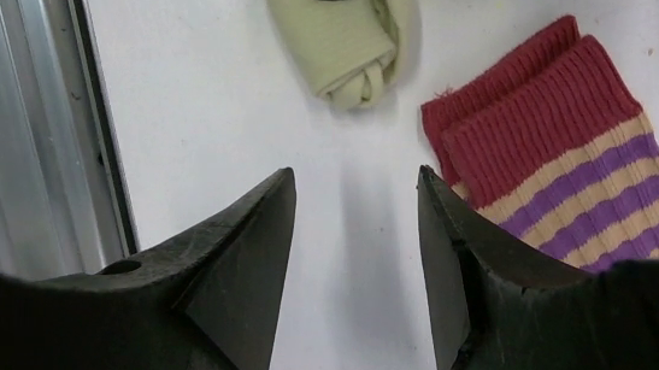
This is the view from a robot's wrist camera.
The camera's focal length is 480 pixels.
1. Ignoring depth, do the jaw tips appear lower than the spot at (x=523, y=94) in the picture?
Yes.
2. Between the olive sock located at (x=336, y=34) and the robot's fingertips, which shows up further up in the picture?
In the picture, the olive sock located at (x=336, y=34) appears further up.
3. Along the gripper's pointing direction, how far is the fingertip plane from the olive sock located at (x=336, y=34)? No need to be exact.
Still 2 inches.
